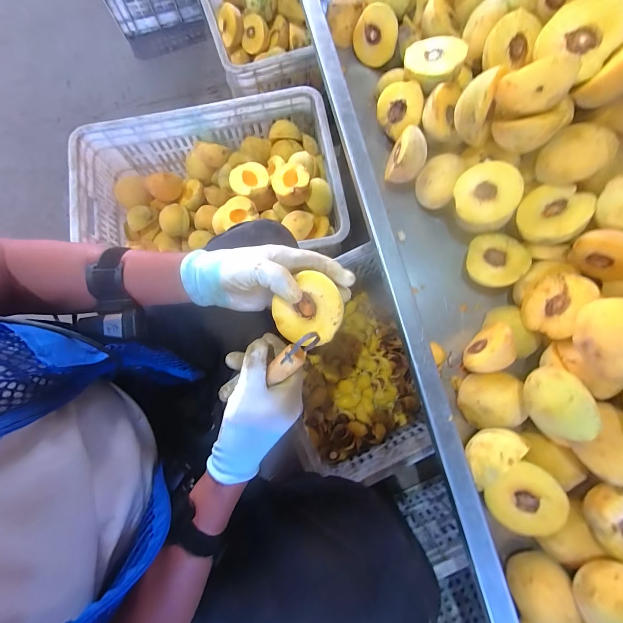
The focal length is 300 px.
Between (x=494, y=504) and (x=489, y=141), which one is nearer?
(x=494, y=504)

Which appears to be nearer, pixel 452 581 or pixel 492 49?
pixel 492 49

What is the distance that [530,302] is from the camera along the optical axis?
36.2 cm

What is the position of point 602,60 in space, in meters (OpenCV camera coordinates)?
(0.314, -0.271, 0.319)

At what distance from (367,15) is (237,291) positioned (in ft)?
1.523

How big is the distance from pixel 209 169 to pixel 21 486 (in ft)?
2.176

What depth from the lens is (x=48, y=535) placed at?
199 millimetres

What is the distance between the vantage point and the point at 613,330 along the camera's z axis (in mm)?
276

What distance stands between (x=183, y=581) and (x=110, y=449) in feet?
0.466

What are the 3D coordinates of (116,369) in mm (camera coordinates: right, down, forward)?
(-212, 63, 323)

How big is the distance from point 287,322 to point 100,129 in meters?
0.641

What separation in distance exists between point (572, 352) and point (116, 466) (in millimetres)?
485

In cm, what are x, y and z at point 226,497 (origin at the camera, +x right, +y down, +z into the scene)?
(-8.6, 18.8, 30.0)

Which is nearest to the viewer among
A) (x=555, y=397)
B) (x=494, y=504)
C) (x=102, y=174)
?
(x=555, y=397)

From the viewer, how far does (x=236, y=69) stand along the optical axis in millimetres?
641

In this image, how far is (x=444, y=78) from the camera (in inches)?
14.69

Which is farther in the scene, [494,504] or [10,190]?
[10,190]

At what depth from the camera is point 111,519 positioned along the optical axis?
0.845ft

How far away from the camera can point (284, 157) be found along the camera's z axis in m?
0.643

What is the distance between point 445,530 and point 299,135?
85.3 cm

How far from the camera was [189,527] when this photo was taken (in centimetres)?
28.5

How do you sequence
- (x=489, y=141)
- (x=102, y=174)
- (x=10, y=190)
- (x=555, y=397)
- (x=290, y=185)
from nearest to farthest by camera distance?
(x=555, y=397) → (x=489, y=141) → (x=290, y=185) → (x=102, y=174) → (x=10, y=190)

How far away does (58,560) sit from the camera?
7.87 inches
